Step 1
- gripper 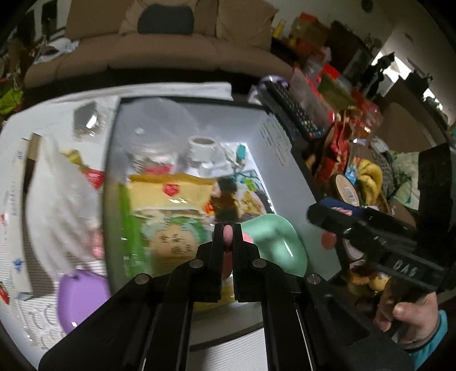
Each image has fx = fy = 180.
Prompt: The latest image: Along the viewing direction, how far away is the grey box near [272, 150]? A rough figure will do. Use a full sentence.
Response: Measured from the camera, the grey box near [272, 150] is 34 cm away.

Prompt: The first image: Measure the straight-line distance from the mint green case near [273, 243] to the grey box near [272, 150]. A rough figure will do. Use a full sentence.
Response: distance from the mint green case near [273, 243] to the grey box near [272, 150] is roughly 18 cm

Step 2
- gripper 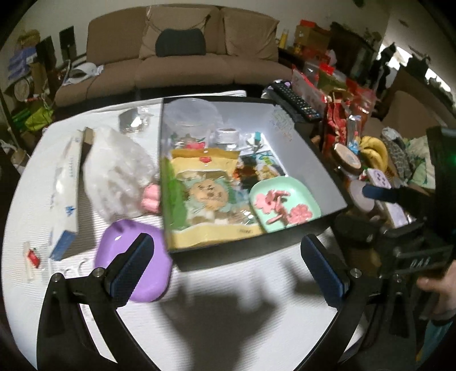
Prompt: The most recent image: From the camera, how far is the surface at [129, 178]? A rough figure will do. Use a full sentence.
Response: The surface at [129, 178] sits 25 cm from the camera.

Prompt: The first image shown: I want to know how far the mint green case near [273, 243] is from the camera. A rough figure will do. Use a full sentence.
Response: By my estimate, the mint green case near [273, 243] is 28 cm from the camera.

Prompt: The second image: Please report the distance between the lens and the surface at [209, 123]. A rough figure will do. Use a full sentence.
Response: The surface at [209, 123] lies at roughly 33 cm from the camera.

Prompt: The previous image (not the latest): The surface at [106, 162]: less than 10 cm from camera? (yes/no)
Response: No.

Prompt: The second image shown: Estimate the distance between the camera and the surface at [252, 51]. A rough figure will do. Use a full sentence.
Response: The depth of the surface at [252, 51] is 121 cm.

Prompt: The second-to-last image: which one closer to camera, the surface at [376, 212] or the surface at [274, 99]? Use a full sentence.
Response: Of the surface at [376, 212] and the surface at [274, 99], nearest the camera position is the surface at [376, 212].

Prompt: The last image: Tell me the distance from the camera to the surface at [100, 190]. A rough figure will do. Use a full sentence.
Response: Looking through the camera, the surface at [100, 190] is about 23 cm away.

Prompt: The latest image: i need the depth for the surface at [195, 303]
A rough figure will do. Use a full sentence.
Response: Along the camera's viewing axis, the surface at [195, 303] is 22 cm out.

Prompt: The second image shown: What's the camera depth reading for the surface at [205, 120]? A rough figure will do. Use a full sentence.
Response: The depth at the surface at [205, 120] is 33 cm.

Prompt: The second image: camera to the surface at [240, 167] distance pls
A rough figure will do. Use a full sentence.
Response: The camera is separated from the surface at [240, 167] by 40 cm.

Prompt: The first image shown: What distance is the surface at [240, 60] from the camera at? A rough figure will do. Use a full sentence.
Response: Along the camera's viewing axis, the surface at [240, 60] is 87 cm out.

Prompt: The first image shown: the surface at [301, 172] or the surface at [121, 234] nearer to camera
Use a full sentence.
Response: Measured from the camera, the closer of the surface at [301, 172] and the surface at [121, 234] is the surface at [121, 234].

